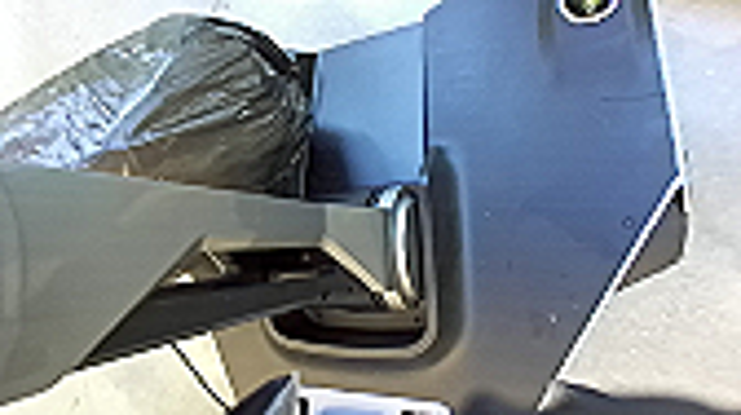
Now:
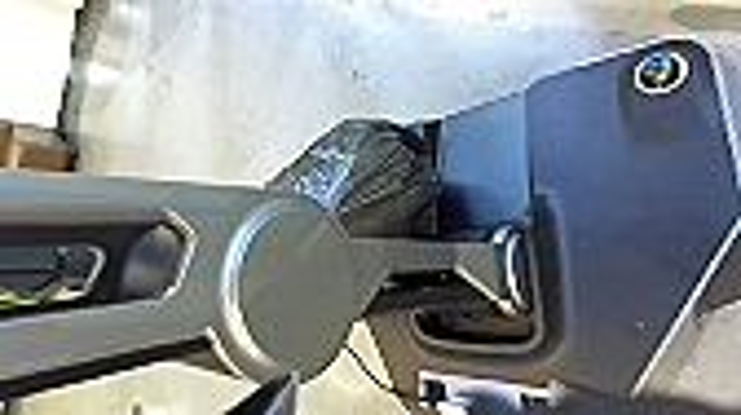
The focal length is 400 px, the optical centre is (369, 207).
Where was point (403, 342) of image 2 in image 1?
[254, 344]
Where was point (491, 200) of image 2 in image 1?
[379, 155]
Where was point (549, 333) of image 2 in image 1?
[442, 331]
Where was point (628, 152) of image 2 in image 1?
[546, 96]
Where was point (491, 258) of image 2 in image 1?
[374, 228]
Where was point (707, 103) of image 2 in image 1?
[640, 38]
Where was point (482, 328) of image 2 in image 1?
[359, 324]
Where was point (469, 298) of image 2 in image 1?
[344, 289]
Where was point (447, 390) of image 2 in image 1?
[310, 408]
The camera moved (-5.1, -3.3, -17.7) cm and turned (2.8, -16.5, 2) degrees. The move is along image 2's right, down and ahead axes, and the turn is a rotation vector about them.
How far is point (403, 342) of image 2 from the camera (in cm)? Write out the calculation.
Match in image 1: (254, 344)
Lens distortion: small
With the camera's turn undone = (254, 344) rotated by (-2.8, 16.5, -2) degrees = (376, 363)
Parallax in x = 376 − 403 = -27 px
Pixels from centre = 376 − 369 = 7 px
Depth = (focal length × move right − pixels from centre × move ahead) ÷ parallax = (400 × (-5.1) − 7 × (-17.7)) ÷ (-27) = (-2040 − (-123.9)) ÷ (-27) = -1916.1 ÷ (-27) = 71.0 cm
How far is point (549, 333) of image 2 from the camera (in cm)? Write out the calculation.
Match in image 1: (442, 331)
Lens distortion: small
With the camera's turn undone = (442, 331) rotated by (-2.8, 16.5, -2) degrees = (579, 362)
Parallax in x = 579 − 549 = 30 px
Pixels from centre = 579 − 369 = 210 px
Depth = (focal length × move right − pixels from centre × move ahead) ÷ parallax = (400 × (-5.1) − 210 × (-17.7)) ÷ 30 = (-2040 − (-3717)) ÷ 30 = 1677 ÷ 30 = 55.9 cm
